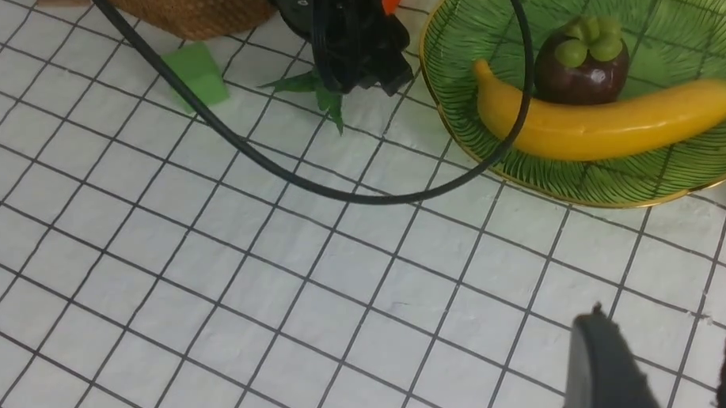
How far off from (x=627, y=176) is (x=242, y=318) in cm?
27.9

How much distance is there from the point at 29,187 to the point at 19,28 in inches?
6.35

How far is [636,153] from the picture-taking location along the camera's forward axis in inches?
19.37

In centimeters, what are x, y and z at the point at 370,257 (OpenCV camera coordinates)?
(0.5, 3.7, 49.1)

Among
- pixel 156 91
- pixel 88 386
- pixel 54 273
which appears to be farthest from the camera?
pixel 156 91

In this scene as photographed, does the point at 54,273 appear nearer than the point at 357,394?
No

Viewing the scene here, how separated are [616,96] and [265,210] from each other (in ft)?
0.847

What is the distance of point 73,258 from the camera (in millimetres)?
520

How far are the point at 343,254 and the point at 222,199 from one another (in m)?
0.101

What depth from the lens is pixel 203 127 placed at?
55.5 centimetres

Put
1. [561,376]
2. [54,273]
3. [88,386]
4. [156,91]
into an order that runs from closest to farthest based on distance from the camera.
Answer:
1. [561,376]
2. [88,386]
3. [54,273]
4. [156,91]

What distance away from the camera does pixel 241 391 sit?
0.464 meters

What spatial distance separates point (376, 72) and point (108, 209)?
23.4cm

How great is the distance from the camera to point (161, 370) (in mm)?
476

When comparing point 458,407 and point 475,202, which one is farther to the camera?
point 475,202

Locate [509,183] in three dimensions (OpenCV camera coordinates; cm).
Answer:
(10.3, -1.5, 49.9)

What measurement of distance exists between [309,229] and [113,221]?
145mm

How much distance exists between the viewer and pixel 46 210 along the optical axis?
21.28 inches

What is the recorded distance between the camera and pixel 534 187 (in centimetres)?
46.5

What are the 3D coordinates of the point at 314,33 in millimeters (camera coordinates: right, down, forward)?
(-28, -99, 416)

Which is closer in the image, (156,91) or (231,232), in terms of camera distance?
(231,232)

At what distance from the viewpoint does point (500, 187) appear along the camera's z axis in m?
0.498

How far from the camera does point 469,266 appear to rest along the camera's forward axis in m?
0.479
